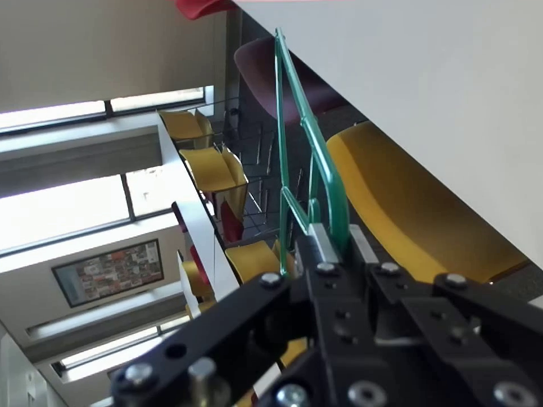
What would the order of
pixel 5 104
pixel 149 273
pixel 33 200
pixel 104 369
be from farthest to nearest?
pixel 104 369 > pixel 149 273 > pixel 33 200 > pixel 5 104

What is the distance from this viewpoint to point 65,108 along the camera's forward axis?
11.716 ft

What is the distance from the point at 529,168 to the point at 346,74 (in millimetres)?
438

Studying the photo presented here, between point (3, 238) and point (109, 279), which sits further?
point (109, 279)

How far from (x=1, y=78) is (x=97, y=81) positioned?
682 mm

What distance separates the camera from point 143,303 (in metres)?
5.606

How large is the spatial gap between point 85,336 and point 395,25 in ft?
19.241

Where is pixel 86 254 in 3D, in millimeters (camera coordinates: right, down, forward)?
(-2197, 608, 4523)

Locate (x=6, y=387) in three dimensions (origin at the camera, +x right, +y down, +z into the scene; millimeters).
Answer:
(-2200, 1530, 3148)

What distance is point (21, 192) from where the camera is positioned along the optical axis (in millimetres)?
3413

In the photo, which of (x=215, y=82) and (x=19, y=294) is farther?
(x=19, y=294)

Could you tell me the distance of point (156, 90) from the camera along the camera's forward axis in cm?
351.6

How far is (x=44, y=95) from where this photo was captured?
10.227 feet

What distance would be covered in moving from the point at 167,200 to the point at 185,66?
6.250 ft

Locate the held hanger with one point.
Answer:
(321, 153)

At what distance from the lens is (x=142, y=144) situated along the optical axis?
3.729m

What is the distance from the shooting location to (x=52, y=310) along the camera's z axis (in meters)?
4.895

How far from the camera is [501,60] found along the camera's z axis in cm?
54.8
